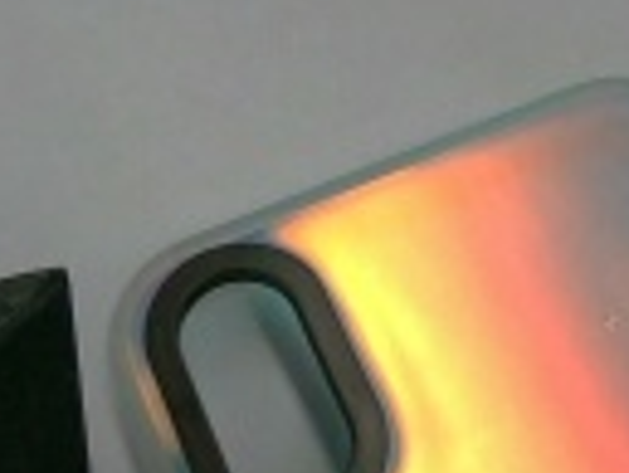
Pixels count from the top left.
Operator: Range to pixel x=251, y=334 (centimeters)?
Robot: 12.3
Operator: depth from camera for pixel x=2, y=421
Give it in centimeters.
Robot: 8.2
Operator: Distance of pixel x=392, y=207 from the lens (centimeters)?
Robot: 12.9
Operator: Estimate how far from the lens pixel x=212, y=241 is. Give it in centimeters.
Robot: 12.8
Operator: Quick one: depth of pixel x=260, y=382 (centimeters)?
Robot: 12.0
Operator: what is distance of pixel x=451, y=460 to the camera
Give it in centimeters.
Robot: 11.4
